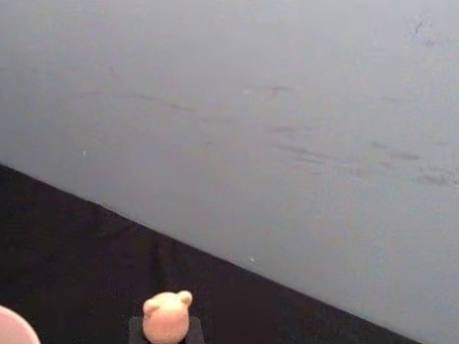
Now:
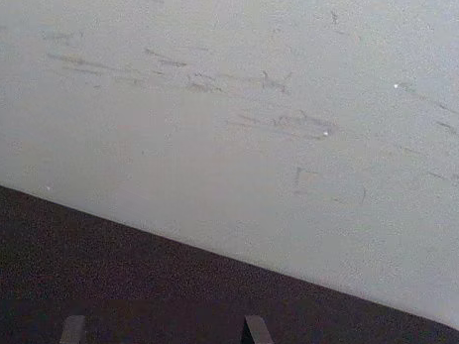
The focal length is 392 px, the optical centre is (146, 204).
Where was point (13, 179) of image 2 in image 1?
[219, 248]
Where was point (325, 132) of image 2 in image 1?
out of view
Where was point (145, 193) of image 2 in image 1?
[355, 276]
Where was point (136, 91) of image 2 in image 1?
[358, 180]
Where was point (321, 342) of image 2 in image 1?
out of view
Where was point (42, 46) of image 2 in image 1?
[266, 137]
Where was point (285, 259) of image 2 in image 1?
out of view
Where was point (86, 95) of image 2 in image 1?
[304, 181]
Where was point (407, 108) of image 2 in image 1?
out of view
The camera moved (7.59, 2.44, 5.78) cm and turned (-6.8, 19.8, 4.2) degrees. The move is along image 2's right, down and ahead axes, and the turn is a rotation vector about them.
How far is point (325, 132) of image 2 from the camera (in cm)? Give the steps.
In image 1: out of view, so can't triangulate
Estimated depth ~ 34.9 cm
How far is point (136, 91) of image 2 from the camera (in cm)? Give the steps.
In image 1: (358, 180)
Lens distortion: small
Without the rotation = (358, 180) rotated by (6.8, -19.8, -4.2) degrees = (204, 128)
Disparity in x = 204 - 136 = 68 px
Pixels from centre = 204 - 146 = 58 px
Depth = (focal length * move right - pixels from centre * move ahead) / disparity = (392 * 7.59 - 58 * 5.78) / 68 = (2975.28 - 335.24) / 68 = 2640.04 / 68 = 38.8 cm
